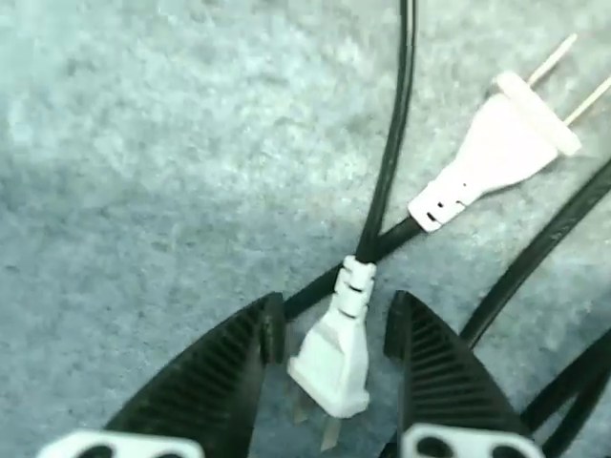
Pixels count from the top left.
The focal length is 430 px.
is pixel x=355, y=178 behind pixel x=127, y=365 depth-wise
Reply YES or NO.
NO.
Which of pixel x=42, y=348 and pixel x=522, y=238 is the camera farther from?
Pixel x=42, y=348.
camera to the two-prong plug located at x=333, y=363 distance pls
That's 11.0 centimetres.
Camera distance of pixel x=287, y=119?
10.9 centimetres or so.
